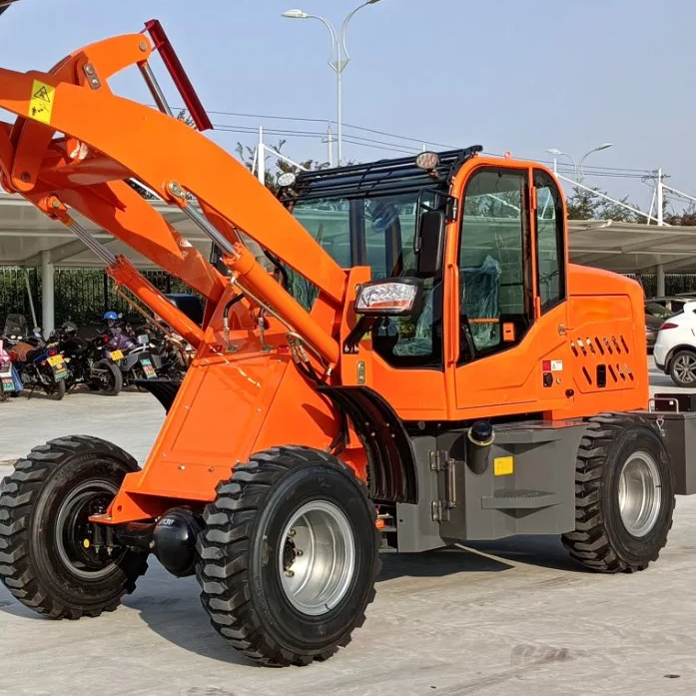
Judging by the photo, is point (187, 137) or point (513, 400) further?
point (513, 400)

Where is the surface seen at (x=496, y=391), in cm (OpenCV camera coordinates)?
(81, 24, 771)

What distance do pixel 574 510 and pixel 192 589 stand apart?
2234 millimetres

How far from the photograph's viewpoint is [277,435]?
696cm

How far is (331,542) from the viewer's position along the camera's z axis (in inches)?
256

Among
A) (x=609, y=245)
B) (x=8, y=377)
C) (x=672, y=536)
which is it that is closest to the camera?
(x=672, y=536)

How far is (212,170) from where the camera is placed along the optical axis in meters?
6.45

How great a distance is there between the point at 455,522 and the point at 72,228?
2.54 m

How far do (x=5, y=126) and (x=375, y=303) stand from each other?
76.9 inches

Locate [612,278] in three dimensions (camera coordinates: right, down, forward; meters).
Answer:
(1.67, -0.45, 8.92)

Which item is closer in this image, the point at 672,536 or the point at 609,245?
the point at 672,536

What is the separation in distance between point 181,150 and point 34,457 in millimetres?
1900

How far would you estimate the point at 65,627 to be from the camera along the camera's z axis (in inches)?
276

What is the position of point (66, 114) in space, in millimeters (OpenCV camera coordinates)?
(-1197, -995, 5780)

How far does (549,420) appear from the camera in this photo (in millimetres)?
8179

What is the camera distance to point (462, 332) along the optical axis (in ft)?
24.6

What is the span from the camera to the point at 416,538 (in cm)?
726

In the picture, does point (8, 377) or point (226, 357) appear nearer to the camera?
point (226, 357)

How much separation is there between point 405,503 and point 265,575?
1.39m

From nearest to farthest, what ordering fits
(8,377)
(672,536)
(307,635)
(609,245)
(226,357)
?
(307,635), (226,357), (672,536), (8,377), (609,245)

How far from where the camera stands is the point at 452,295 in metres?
7.39

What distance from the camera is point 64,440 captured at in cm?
730

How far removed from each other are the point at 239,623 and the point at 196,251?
2233mm
